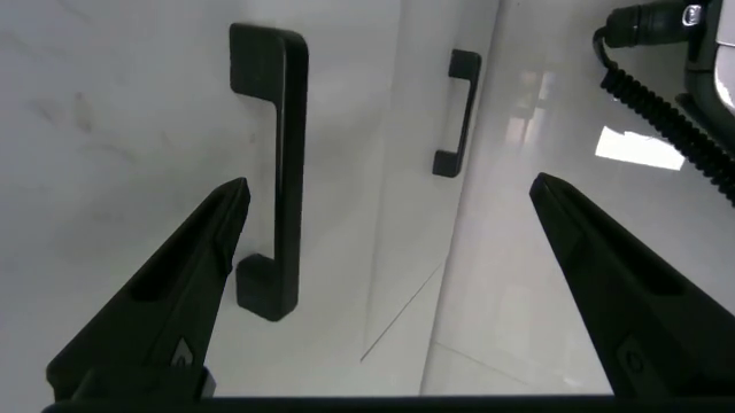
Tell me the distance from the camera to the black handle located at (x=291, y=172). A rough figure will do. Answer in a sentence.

It's roughly 12 cm from the lens.

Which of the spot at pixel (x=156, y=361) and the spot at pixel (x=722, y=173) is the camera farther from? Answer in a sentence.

The more distant is the spot at pixel (x=722, y=173).

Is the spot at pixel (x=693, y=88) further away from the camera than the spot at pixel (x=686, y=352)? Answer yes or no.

yes

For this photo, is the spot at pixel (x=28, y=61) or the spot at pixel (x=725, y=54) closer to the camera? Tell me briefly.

The spot at pixel (x=28, y=61), I think.

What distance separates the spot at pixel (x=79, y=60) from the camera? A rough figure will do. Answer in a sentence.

I'd estimate 8 cm.

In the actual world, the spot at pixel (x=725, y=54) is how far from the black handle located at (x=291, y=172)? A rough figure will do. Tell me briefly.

Just about 26 cm.

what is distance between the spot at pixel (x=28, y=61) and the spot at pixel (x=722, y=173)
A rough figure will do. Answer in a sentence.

They're about 44 cm apart.

